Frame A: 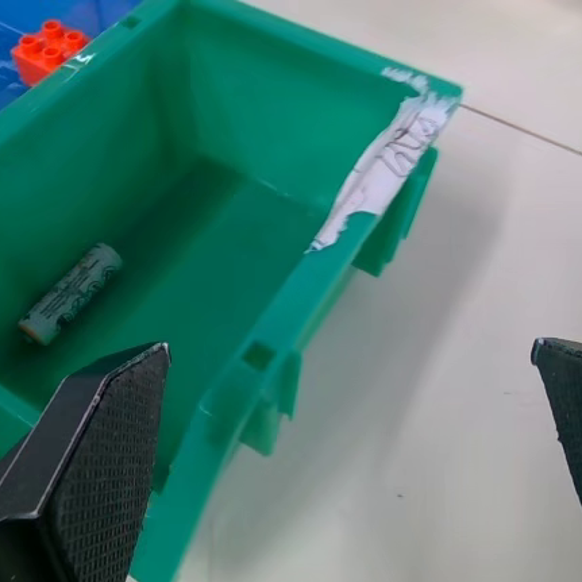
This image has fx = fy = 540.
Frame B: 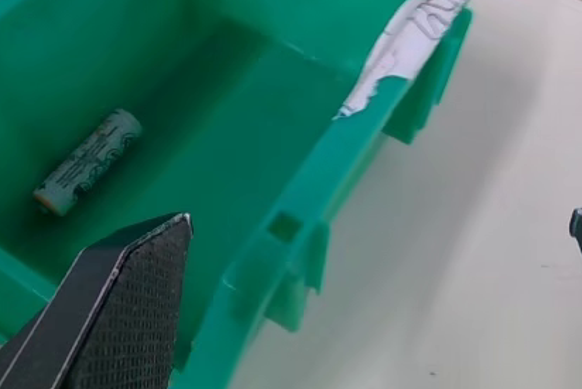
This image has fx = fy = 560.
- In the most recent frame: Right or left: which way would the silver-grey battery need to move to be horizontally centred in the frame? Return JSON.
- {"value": "right"}
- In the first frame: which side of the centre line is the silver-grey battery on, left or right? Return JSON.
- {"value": "left"}
